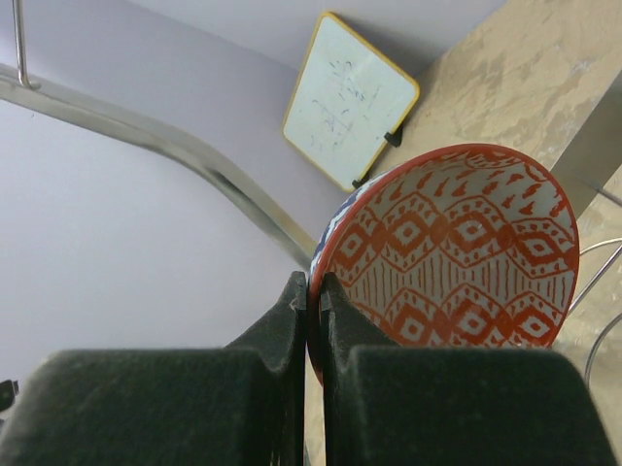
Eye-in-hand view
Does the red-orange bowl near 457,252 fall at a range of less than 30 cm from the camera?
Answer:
Yes
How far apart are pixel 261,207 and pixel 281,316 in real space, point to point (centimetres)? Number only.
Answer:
10.8
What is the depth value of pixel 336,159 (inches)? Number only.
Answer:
31.3
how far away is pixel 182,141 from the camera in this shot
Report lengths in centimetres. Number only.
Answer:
18.5
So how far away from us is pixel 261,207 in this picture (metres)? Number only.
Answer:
0.197
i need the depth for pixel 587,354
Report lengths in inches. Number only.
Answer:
8.6
